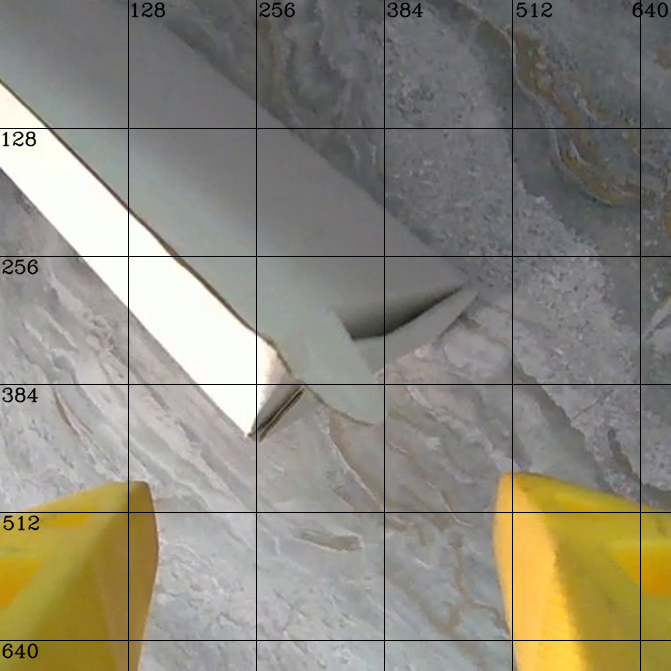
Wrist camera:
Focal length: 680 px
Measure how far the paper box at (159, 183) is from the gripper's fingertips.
Distance is 97 millimetres.
